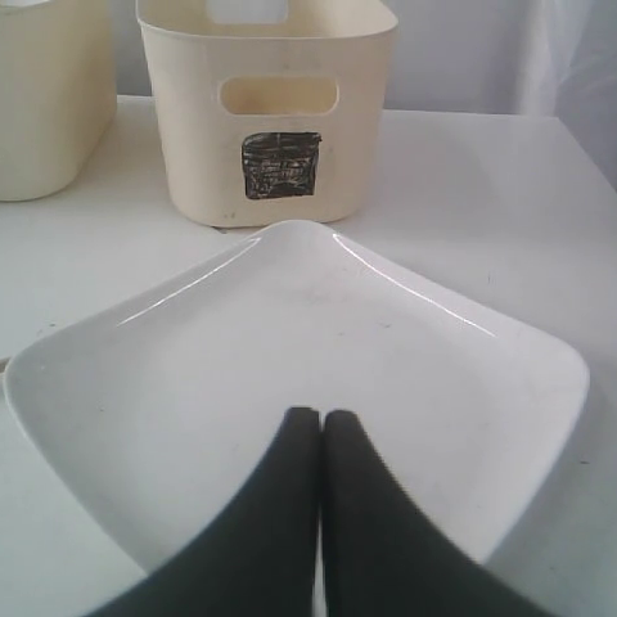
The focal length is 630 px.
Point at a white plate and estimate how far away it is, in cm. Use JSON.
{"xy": [152, 404], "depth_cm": 34.8}
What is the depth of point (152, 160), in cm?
60.8
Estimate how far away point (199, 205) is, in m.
0.49
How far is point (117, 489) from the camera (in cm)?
30.3
